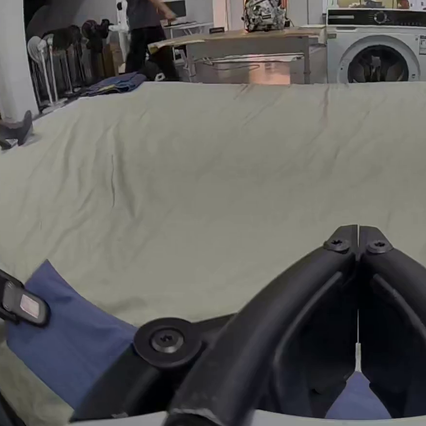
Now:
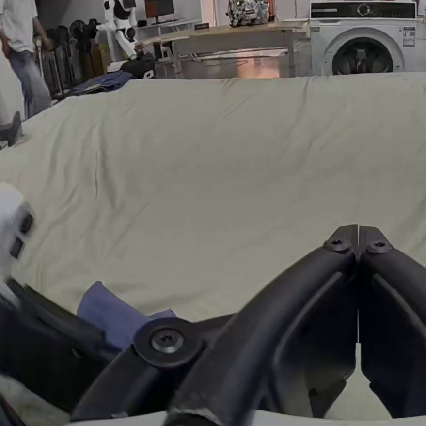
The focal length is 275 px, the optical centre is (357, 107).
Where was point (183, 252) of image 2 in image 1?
[210, 264]
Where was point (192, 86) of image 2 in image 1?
[208, 90]
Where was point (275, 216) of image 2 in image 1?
[305, 227]
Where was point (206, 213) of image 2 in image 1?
[232, 223]
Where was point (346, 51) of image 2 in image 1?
[362, 58]
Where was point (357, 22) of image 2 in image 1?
[374, 29]
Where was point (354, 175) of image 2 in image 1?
[383, 186]
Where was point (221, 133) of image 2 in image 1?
[242, 140]
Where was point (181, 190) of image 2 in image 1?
[205, 199]
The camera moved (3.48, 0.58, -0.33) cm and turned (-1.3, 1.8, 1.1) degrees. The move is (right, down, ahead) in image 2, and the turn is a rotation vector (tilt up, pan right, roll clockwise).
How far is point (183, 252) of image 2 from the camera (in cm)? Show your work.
Same point in image 1: (210, 264)
Lens distortion: too large to triangulate
Depth by eye ≈ 26.6 cm
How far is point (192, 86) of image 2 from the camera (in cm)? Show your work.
Same point in image 1: (208, 90)
Lens distortion: too large to triangulate
Depth by eye ≈ 89.5 cm
